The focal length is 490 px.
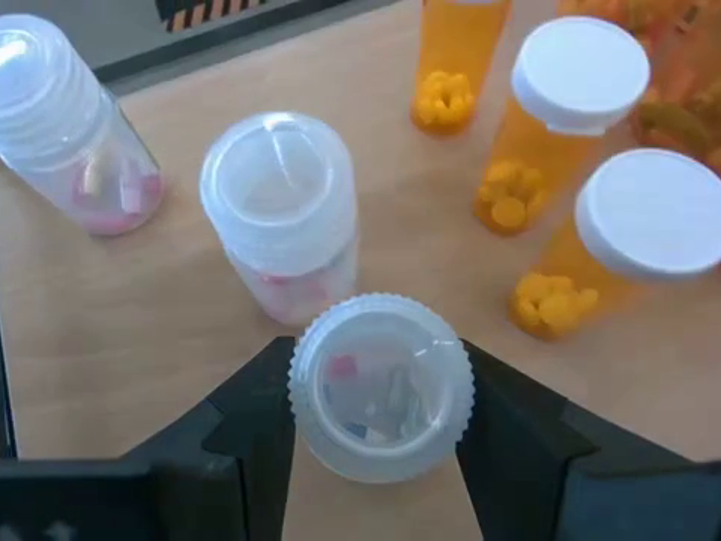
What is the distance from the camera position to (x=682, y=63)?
0.565ft

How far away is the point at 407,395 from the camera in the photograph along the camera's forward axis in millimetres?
88

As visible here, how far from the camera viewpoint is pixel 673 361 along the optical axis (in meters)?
0.143

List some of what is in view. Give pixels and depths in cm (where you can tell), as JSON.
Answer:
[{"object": "shelf", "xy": [156, 346], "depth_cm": 14.3}, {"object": "clear bottle", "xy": [379, 382]}]

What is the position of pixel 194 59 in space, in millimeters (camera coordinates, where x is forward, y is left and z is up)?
(1464, 512, 650)

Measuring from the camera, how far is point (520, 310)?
0.142 meters

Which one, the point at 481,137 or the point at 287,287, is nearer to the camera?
the point at 287,287

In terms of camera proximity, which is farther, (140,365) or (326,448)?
(140,365)

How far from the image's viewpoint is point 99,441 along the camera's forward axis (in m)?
0.133

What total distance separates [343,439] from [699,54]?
0.177 m

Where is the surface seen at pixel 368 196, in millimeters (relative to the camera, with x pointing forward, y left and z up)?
(162, -2, 25)

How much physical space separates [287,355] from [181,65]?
160.0cm

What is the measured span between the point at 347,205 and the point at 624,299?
6.6 cm

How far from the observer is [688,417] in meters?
0.137

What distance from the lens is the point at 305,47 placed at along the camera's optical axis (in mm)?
185

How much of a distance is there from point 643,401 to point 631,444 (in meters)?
0.088

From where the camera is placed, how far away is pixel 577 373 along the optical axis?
0.141 m
